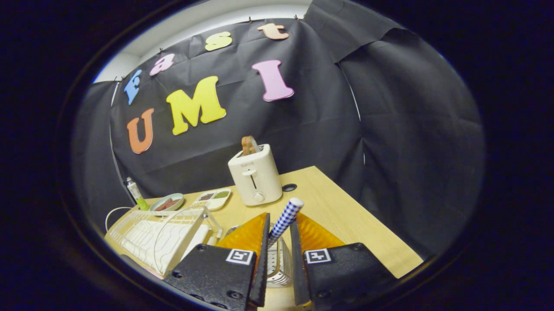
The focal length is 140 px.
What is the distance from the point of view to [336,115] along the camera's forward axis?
2.215 ft

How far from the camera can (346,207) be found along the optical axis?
0.26 m

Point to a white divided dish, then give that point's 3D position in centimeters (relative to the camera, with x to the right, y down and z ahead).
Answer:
(213, 198), at (-25.9, 17.2, 47.3)

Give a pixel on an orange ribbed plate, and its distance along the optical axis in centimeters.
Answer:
(244, 236), 9.0 centimeters

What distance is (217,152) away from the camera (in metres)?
0.65

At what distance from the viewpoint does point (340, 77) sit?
0.63 m

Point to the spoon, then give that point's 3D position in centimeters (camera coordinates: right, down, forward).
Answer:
(285,216), at (0.4, 5.2, 10.3)

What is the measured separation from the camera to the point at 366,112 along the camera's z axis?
0.60 metres

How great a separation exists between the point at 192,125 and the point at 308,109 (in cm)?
62.1

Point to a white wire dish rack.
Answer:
(156, 237)

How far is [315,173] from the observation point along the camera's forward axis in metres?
0.51

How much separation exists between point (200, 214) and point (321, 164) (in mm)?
627

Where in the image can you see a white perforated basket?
[279, 268]

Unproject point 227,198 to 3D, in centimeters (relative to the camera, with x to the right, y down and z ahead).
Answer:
(-19.5, 16.5, 46.9)

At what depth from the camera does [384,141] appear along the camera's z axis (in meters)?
0.54

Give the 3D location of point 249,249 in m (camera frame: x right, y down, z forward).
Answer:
(-0.021, 0.070, 0.073)

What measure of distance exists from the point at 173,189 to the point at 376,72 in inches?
51.38

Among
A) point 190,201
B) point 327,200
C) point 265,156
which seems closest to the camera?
point 327,200

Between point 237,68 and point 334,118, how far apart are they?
633 mm

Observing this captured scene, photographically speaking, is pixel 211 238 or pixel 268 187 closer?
pixel 211 238

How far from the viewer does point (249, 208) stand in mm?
372

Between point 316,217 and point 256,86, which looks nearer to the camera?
point 316,217

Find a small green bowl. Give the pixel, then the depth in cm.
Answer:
(168,202), 45.5 cm
